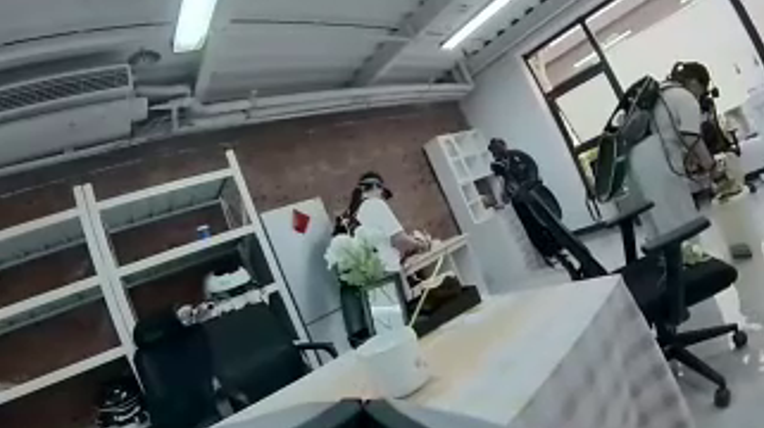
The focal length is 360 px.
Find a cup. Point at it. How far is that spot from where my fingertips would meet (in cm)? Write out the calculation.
Where the fingertips would meet: at (345, 395), depth ≈ 10.7 cm
Cup: at (398, 369), depth ≈ 52.9 cm
Ahead = object depth - fingertip depth = 52.9 - 10.7 = 42.2 cm
Right of the fingertips ≈ 5.4 cm
Down from the fingertips ≈ 16.8 cm
Distance = √(ahead² + right² + down²) = √(42.2² + 5.4² + 16.8²) = 45.7 cm
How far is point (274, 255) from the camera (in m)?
2.375
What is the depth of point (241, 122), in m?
3.028
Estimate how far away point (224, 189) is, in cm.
267.9
